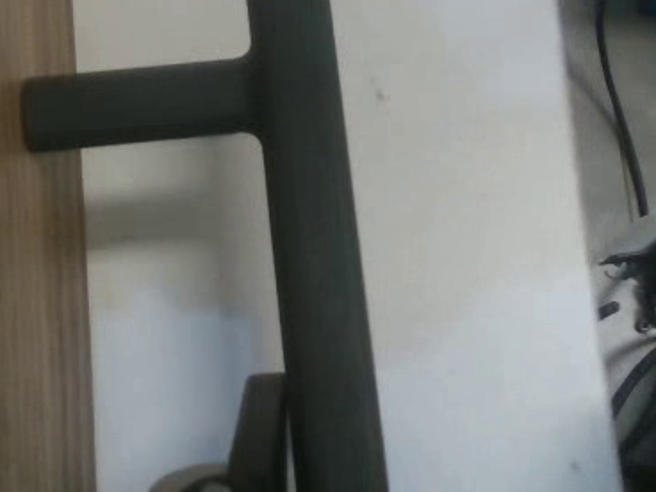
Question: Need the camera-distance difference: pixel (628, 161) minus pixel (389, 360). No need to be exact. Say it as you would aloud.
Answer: thirty-one inches

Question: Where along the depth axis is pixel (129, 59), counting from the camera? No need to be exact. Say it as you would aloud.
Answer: ten inches

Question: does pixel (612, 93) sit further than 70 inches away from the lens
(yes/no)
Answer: no

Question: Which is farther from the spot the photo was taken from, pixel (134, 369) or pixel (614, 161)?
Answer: pixel (614, 161)

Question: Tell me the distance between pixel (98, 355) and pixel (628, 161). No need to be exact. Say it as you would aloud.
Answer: thirty-four inches

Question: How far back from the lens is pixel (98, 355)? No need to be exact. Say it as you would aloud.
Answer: ten inches

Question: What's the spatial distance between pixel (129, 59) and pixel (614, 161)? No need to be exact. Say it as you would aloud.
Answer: thirty-three inches

